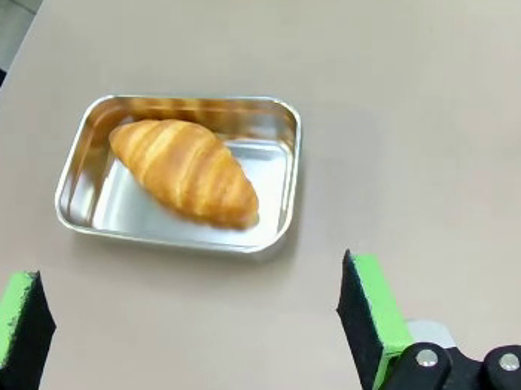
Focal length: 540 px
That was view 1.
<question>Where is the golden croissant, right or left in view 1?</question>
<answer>Left.</answer>
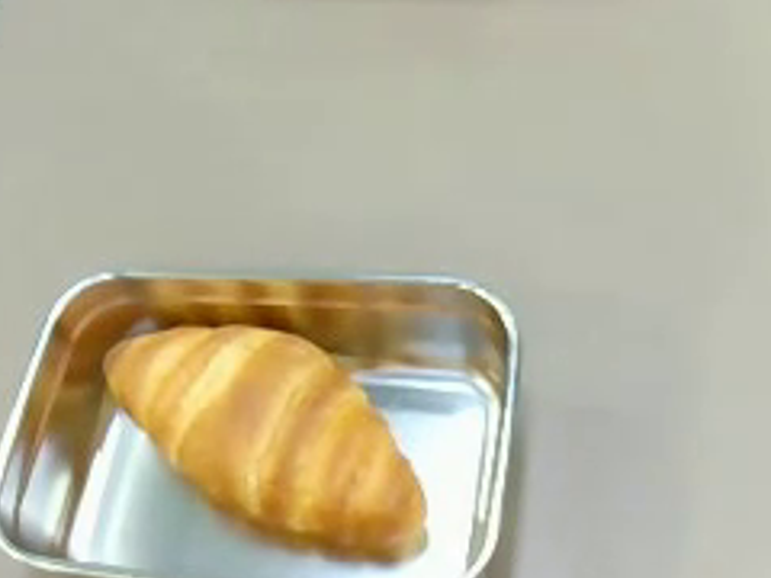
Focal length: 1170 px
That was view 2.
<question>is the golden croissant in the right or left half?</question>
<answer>Left.</answer>
